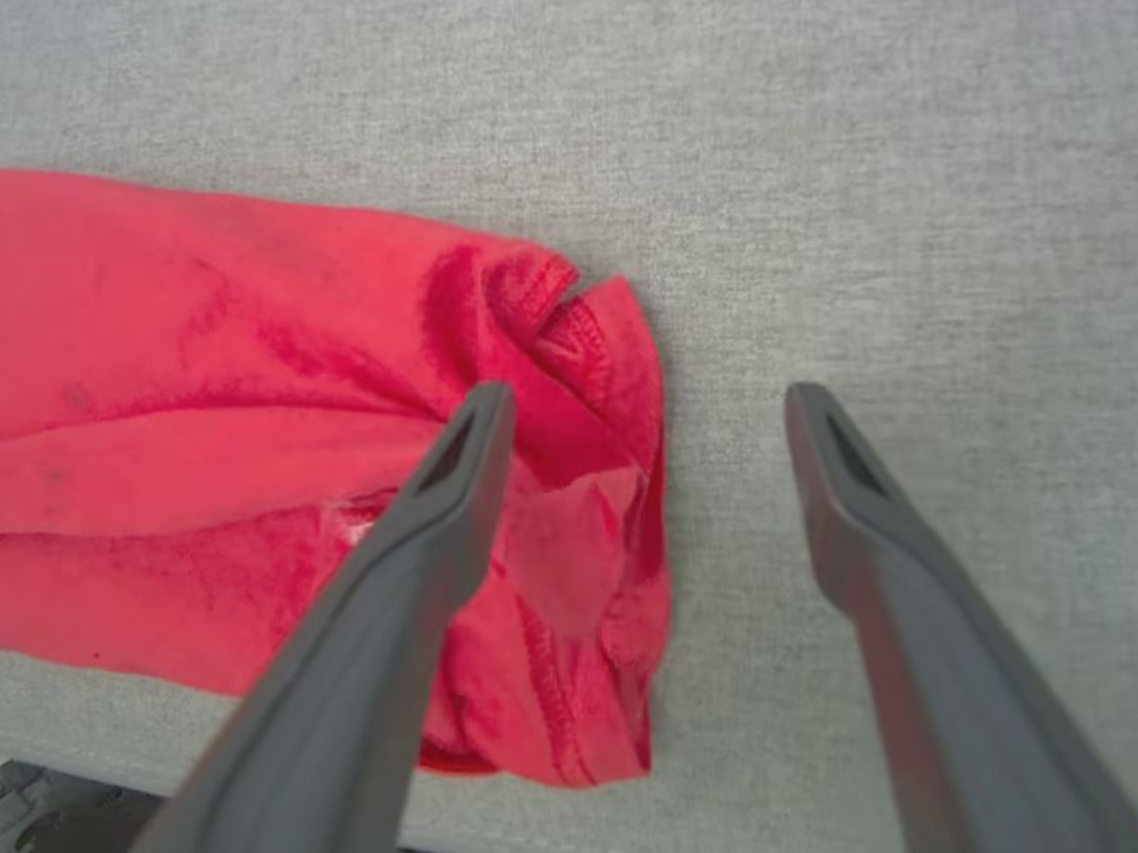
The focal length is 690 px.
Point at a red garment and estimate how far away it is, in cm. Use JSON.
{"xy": [110, 384], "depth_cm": 17.4}
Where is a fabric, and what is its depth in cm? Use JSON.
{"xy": [1035, 148], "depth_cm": 14.7}
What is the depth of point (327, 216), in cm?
16.7
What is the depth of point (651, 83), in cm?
16.5
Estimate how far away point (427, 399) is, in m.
0.150
